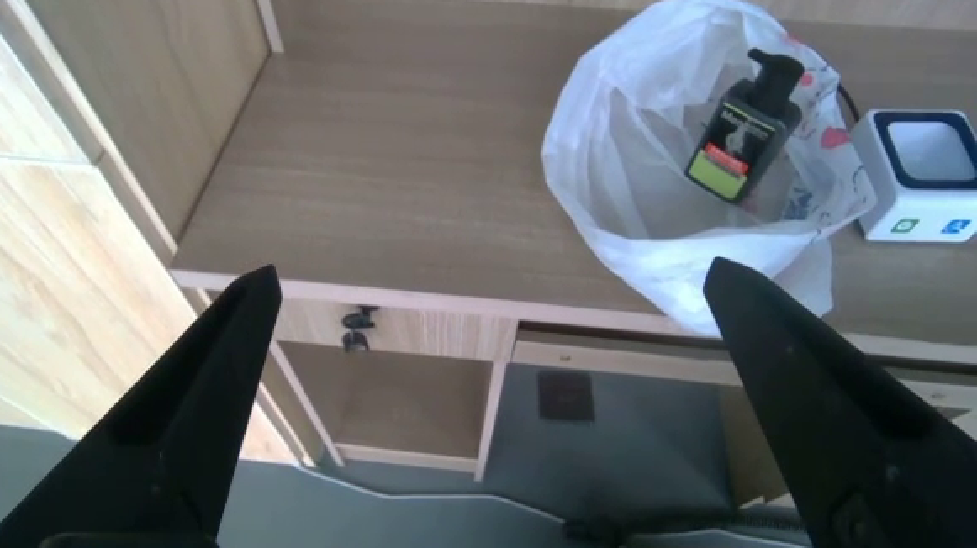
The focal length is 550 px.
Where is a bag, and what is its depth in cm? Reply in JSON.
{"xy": [641, 244], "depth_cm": 40.1}
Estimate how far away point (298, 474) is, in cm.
108.4
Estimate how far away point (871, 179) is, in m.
0.485
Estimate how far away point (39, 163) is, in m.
0.387
